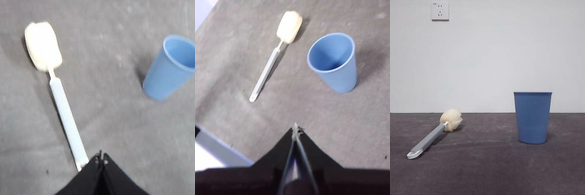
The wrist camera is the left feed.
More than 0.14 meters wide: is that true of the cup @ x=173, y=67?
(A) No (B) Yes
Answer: A
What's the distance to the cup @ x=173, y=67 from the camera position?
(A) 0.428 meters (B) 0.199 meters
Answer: A
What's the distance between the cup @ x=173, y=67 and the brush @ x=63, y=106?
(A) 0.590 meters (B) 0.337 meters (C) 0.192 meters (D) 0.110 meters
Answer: C
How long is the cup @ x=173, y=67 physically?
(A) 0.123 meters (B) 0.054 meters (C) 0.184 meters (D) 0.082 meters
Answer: A
